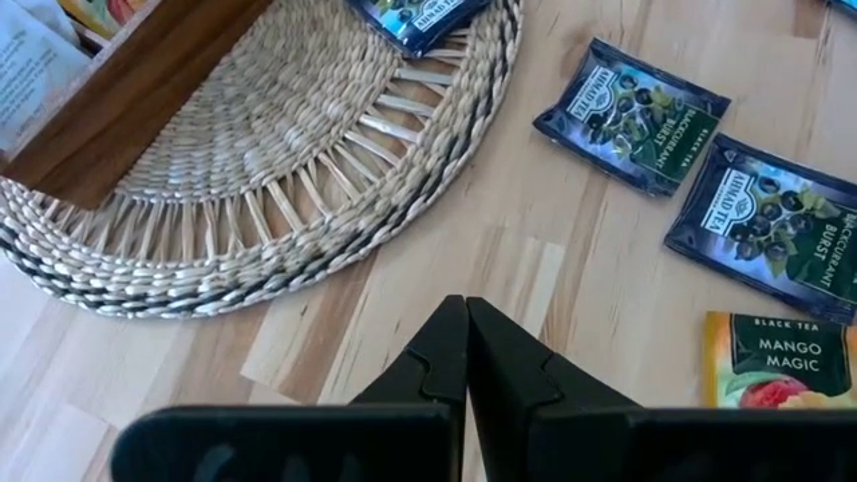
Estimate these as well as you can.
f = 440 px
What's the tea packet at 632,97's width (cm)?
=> 7.0 cm
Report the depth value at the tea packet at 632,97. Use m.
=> 0.218 m
